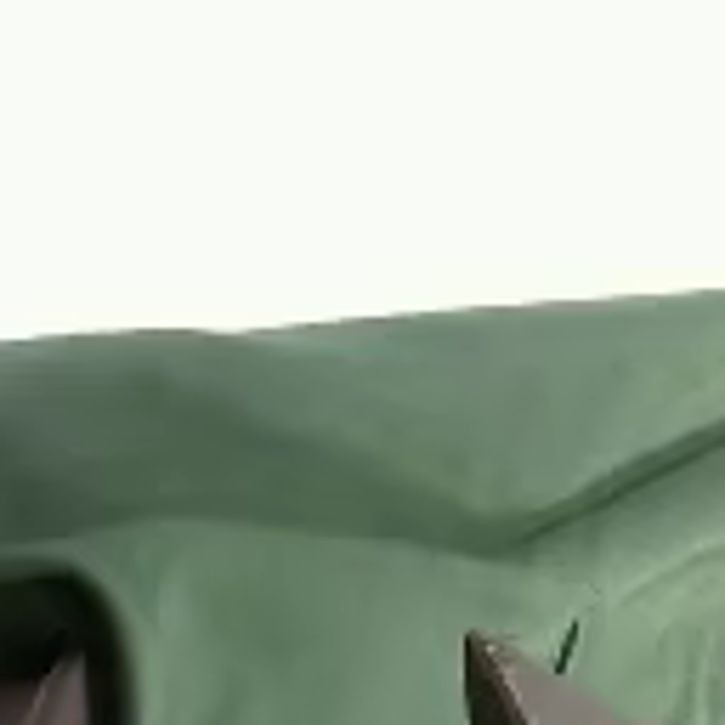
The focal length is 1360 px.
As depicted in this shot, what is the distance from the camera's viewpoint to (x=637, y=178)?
319mm

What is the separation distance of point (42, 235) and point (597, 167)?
144 millimetres

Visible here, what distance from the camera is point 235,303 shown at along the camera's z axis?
0.238 meters

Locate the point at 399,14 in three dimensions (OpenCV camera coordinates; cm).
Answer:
(0.6, -6.1, 24.7)

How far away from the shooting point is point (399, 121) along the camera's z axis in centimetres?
25.5

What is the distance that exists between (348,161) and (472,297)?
52mm

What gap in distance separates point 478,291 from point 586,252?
0.036 metres

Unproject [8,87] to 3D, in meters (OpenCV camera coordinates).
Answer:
(-0.050, -0.039, 0.194)

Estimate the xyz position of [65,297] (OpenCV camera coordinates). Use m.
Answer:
(-0.046, -0.010, 0.212)

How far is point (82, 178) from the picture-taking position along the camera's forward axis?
20.8 cm

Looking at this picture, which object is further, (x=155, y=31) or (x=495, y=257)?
(x=495, y=257)

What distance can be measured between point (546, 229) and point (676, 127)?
0.049 metres

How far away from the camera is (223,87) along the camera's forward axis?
22.3 cm

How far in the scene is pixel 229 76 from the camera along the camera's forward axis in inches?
8.77

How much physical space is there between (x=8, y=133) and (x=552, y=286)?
0.145 metres

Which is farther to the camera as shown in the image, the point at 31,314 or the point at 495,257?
the point at 495,257

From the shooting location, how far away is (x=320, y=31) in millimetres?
234

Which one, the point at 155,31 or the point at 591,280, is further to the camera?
the point at 591,280

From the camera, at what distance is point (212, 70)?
22.0 centimetres

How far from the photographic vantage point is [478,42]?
10.42 inches
